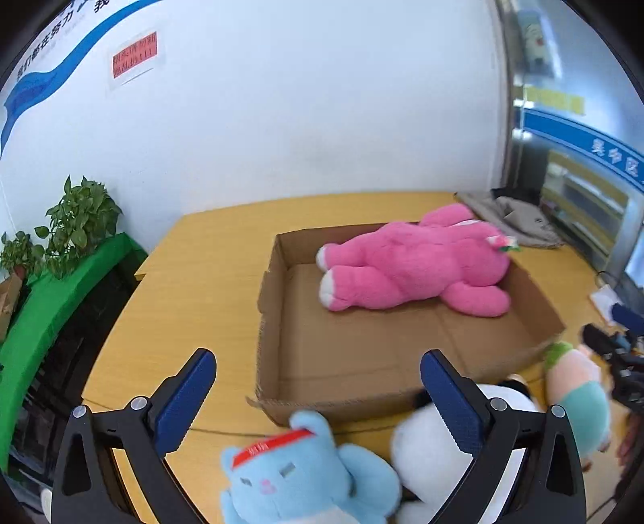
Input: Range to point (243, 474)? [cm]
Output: 15.9 cm
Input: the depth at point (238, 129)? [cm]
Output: 70.8 cm
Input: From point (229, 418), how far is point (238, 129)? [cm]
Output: 83.2 cm
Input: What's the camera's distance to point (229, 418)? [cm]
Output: 27.8 cm
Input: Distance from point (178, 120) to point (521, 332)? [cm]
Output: 113.9 cm
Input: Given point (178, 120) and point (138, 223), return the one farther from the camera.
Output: Point (138, 223)
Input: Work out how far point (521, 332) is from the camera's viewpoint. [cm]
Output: 32.1 cm
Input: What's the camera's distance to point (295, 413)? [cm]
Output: 21.9 cm
